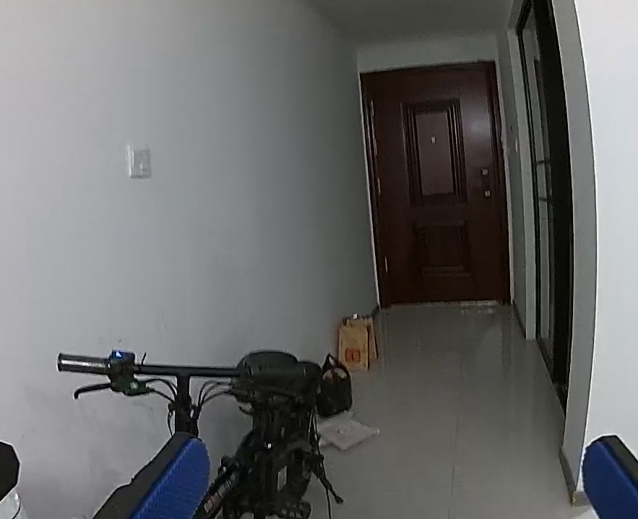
Query: Find the depth of point (259, 299). Report lengths in metres.
Result: That's 1.914 meters.
Query: the depth at point (609, 16)? Report lengths in metres.
Result: Depth: 0.949 meters.
Query: What's the camera depth reading for point (214, 157)? Report lengths in metres.
Result: Close to 1.622 meters.
Query: Of point (73, 211) and point (17, 408), which is a longer way from the camera?
Result: That would be point (73, 211).
Query: Estimate how far from the lens point (71, 478) is. Report lengths in metres.
Result: Roughly 0.853 meters.
Query: What's the depth to point (483, 110)? Report lengths in metres.
Result: About 3.536 meters from the camera.
Query: What is the true 3D distance from point (214, 157) to point (259, 299)? Report lengths in metres.
Result: It's about 0.641 meters.
